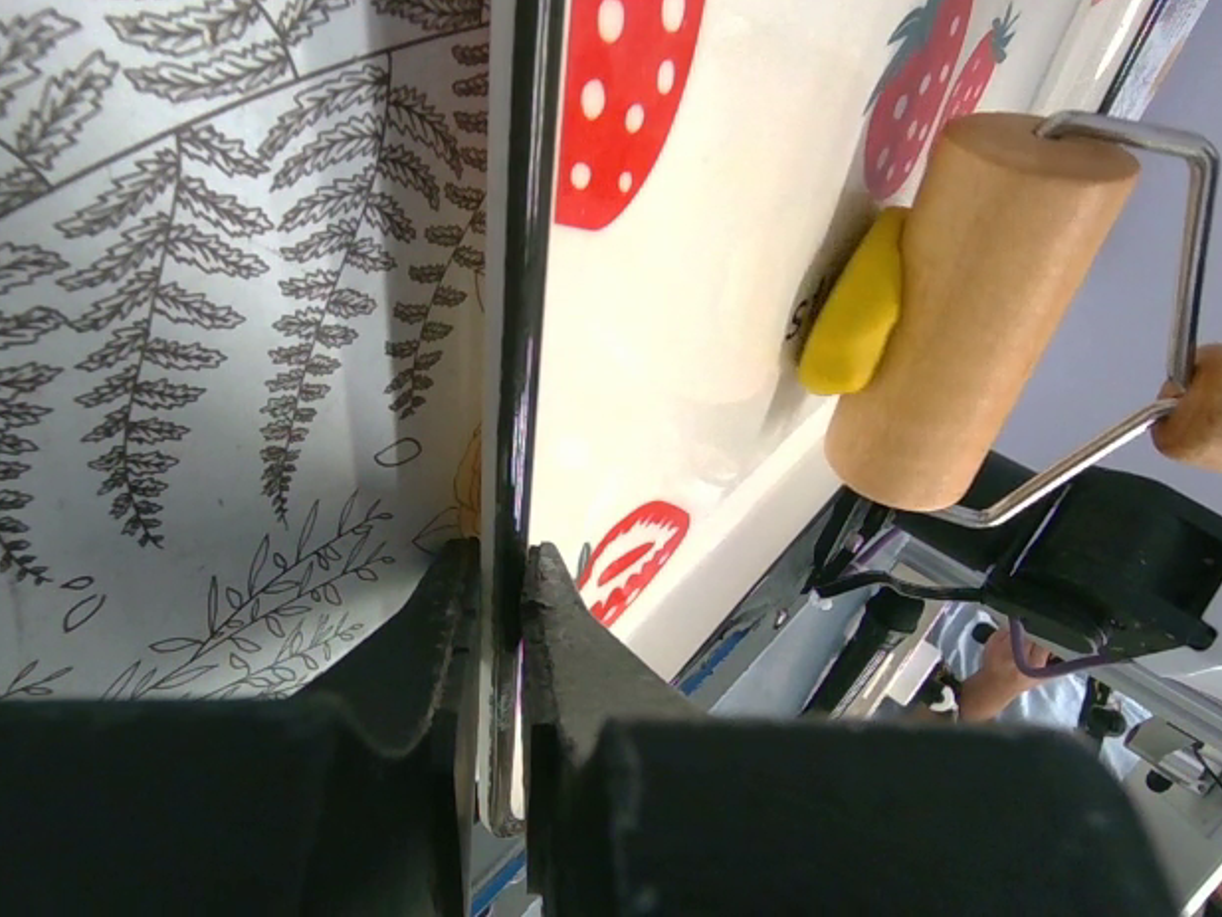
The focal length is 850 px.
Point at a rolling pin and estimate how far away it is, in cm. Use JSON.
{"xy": [1020, 199], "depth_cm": 17.9}
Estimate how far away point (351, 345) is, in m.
0.103
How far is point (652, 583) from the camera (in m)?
0.238
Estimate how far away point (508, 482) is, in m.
0.115
